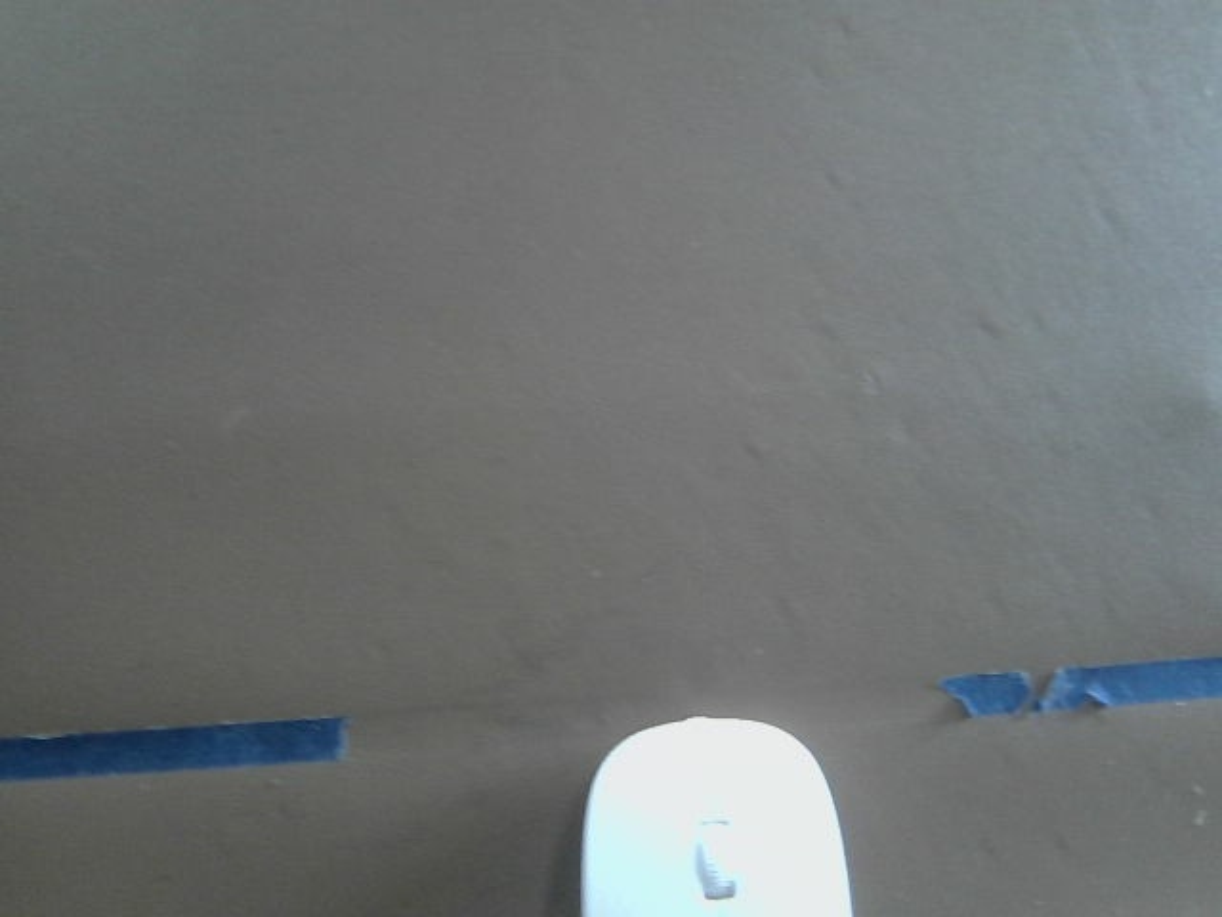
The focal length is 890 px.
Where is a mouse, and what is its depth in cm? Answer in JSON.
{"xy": [711, 812], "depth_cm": 19.0}
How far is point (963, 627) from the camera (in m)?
0.22
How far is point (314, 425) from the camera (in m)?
0.21
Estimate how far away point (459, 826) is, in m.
0.21
